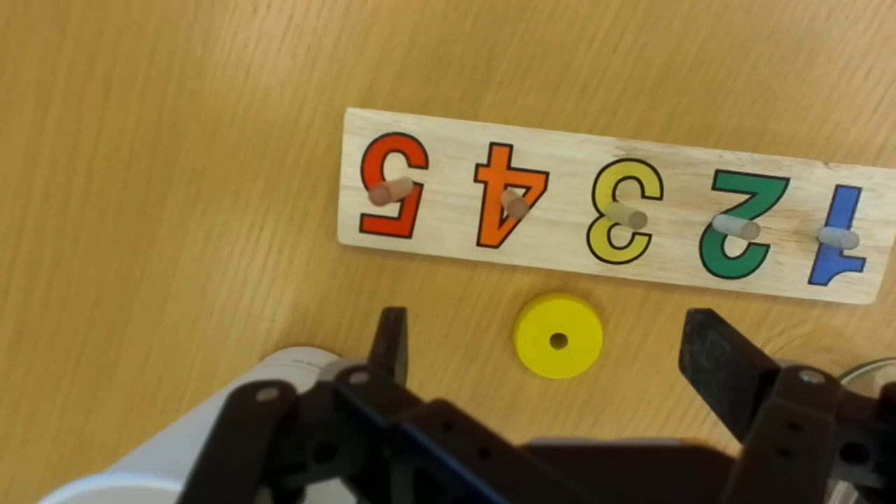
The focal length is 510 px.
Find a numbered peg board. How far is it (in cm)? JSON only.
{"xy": [574, 172], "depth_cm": 19.7}
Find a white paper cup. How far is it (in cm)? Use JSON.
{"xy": [144, 478], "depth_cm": 13.0}
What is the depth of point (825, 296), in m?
0.204
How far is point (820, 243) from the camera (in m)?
0.200
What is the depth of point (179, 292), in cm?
22.8
